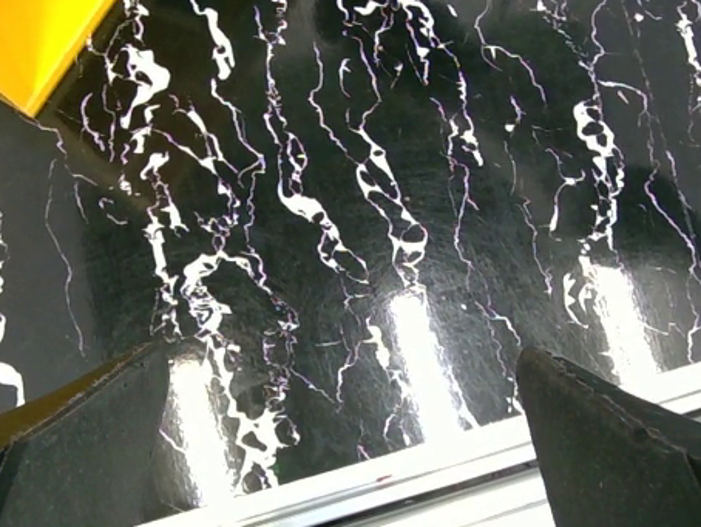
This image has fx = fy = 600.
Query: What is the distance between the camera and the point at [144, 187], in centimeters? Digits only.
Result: 40.4
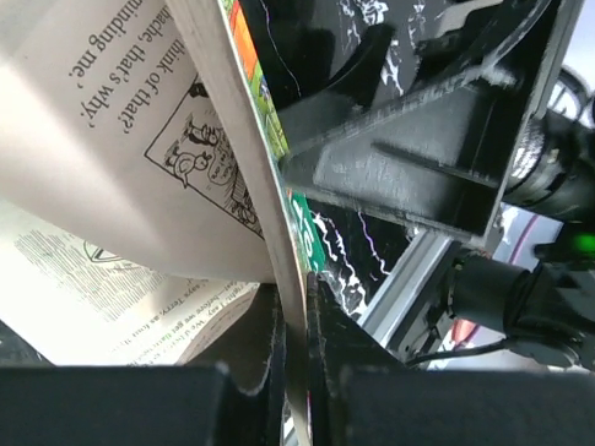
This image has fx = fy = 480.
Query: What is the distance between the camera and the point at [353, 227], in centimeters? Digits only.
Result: 34.0
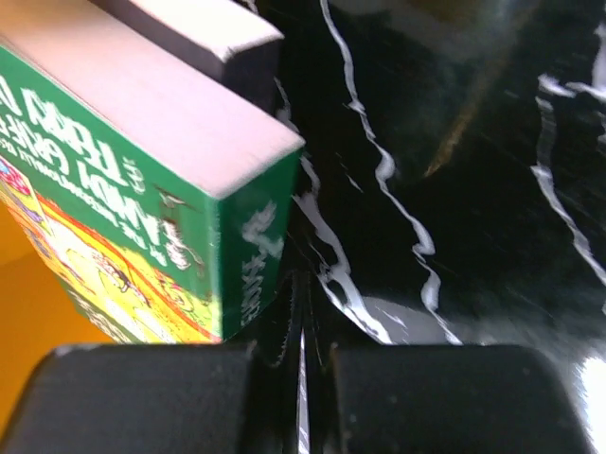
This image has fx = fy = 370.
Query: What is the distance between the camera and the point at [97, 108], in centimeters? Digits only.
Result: 6.9
